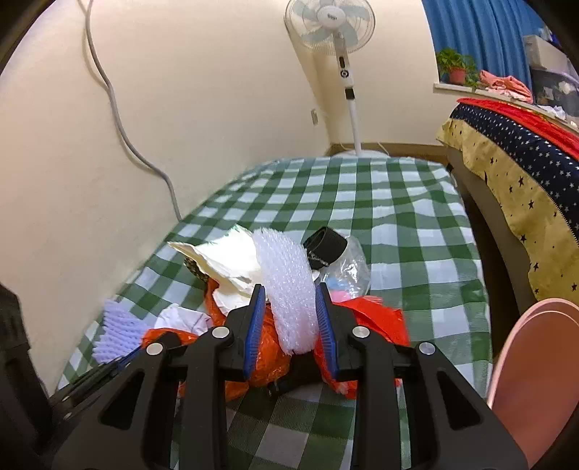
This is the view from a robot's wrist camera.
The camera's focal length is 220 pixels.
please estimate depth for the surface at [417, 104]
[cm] 103.3 centimetres
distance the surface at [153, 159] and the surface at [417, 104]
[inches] 56.4 inches
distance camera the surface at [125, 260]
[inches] 11.6 inches
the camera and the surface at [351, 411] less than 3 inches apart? nope
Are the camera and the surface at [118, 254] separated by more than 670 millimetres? nope
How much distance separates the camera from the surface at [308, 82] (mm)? 1007 millimetres
